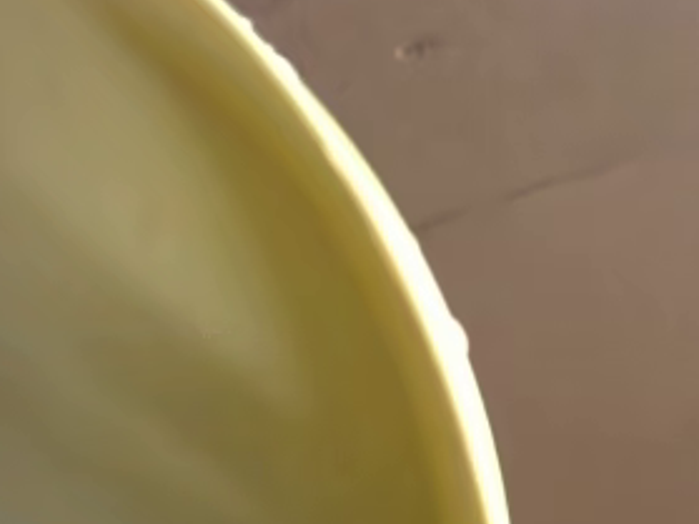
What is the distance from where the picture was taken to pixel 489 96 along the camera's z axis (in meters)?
0.38

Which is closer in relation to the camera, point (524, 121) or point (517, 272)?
point (524, 121)

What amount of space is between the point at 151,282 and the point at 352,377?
36mm

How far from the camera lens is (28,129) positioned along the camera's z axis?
5.48 inches

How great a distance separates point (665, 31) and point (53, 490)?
0.29 metres

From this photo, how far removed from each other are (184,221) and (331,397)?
0.04 m

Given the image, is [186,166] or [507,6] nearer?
[186,166]

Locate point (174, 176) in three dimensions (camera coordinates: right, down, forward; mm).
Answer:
(-26, -13, 130)

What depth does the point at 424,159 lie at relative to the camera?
1.347 feet

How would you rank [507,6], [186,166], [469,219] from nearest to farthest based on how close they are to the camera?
1. [186,166]
2. [507,6]
3. [469,219]

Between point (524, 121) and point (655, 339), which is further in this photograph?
point (655, 339)

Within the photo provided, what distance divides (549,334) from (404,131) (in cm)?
15.5

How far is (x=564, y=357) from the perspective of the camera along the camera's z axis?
0.48m

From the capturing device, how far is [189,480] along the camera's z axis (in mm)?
136

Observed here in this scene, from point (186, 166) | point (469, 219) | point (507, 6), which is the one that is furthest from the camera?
point (469, 219)

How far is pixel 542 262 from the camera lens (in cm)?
43.9

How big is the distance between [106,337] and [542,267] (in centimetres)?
33.4

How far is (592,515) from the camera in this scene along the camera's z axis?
1.855ft

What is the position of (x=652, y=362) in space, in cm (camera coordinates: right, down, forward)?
(18.0, 6.0, 46.0)

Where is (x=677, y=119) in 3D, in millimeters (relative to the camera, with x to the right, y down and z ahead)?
(150, -66, 355)

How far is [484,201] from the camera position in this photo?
1.382 ft

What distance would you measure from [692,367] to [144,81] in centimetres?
41.1

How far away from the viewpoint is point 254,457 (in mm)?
131
